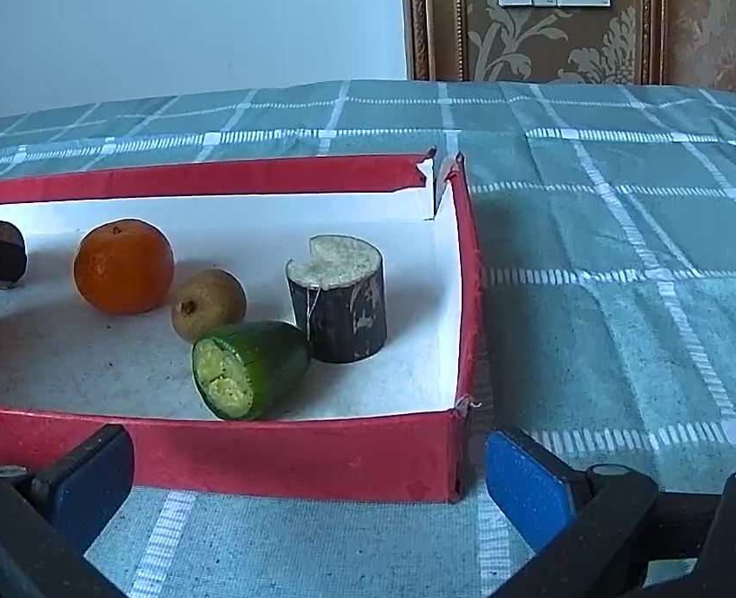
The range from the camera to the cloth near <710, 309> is 25.6 cm.
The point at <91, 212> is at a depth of 33.9 cm.
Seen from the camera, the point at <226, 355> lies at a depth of 20.0 cm.
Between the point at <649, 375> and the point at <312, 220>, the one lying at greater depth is the point at <312, 220>.
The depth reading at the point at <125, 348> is 24.9 cm.
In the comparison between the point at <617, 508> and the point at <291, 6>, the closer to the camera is the point at <617, 508>.
